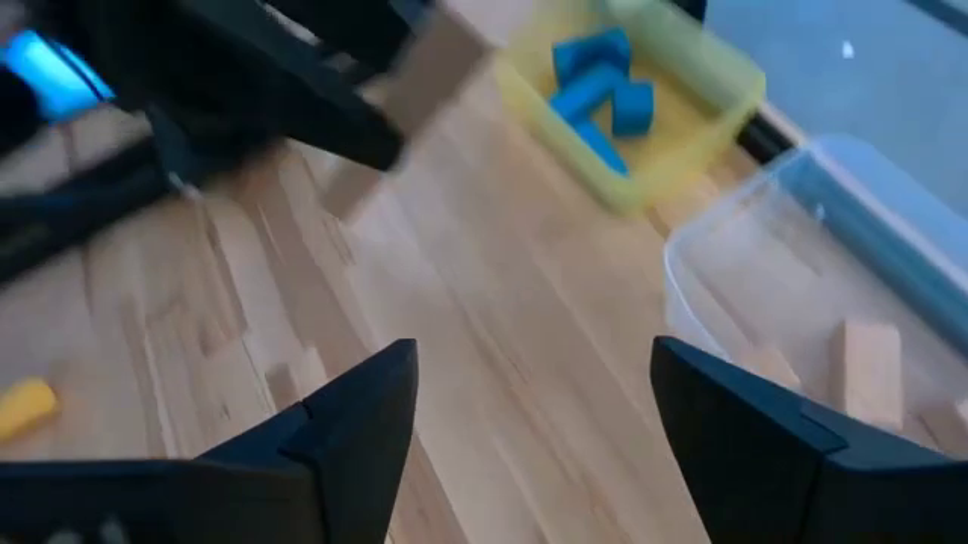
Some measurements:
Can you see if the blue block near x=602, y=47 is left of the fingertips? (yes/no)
no
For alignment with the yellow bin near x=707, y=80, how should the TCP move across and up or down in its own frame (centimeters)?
You'd move 15.3 centimeters right and 6.2 centimeters up.
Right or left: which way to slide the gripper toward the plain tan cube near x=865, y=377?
From what I can see, right.
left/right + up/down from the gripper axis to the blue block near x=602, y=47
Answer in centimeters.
You'd move 8.0 centimeters right and 8.9 centimeters up.
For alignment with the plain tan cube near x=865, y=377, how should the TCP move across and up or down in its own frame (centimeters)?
Shift 21.1 centimeters right and 10.4 centimeters down.
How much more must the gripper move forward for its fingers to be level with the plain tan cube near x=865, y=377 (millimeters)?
The plain tan cube near x=865, y=377 is 153 millimeters ahead.
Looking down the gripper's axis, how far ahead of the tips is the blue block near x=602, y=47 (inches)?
Roughly 13.9 inches ahead of the tips.
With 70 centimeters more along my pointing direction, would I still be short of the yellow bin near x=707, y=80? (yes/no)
no
